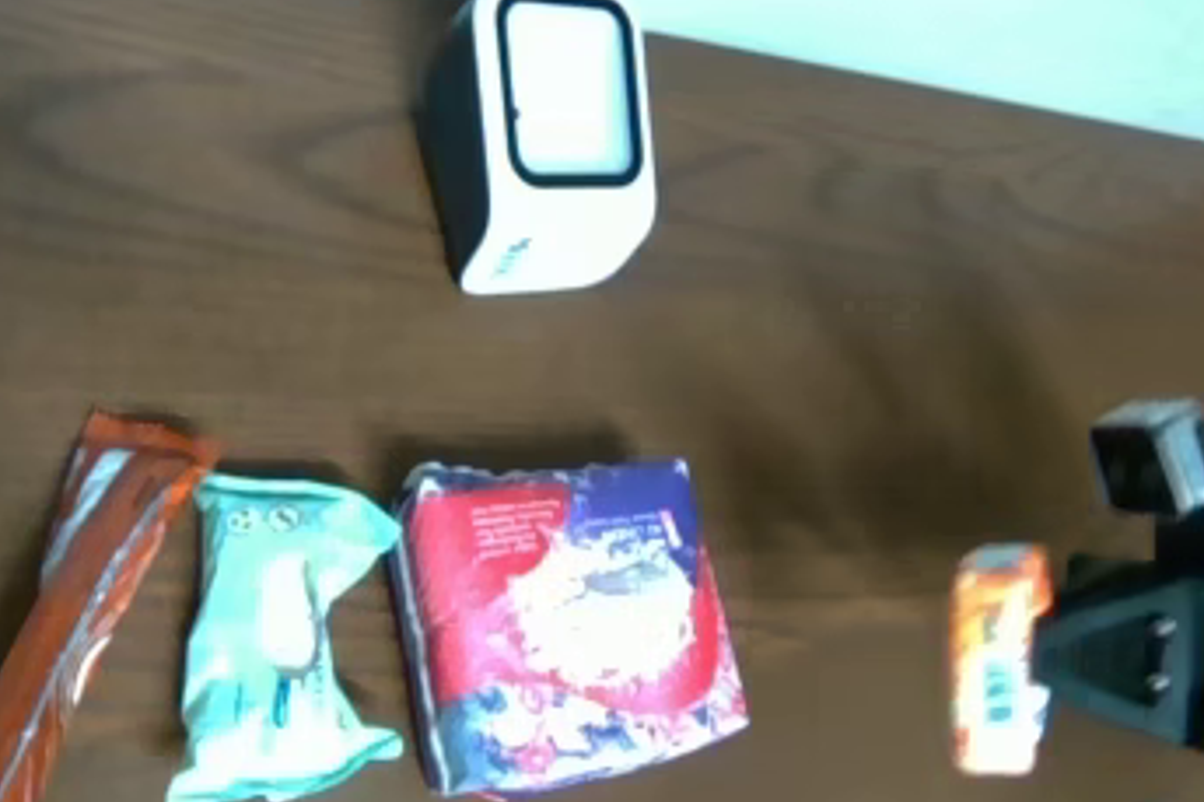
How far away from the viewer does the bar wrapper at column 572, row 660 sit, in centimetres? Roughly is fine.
43 cm.
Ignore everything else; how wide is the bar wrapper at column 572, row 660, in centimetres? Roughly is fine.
13 cm.
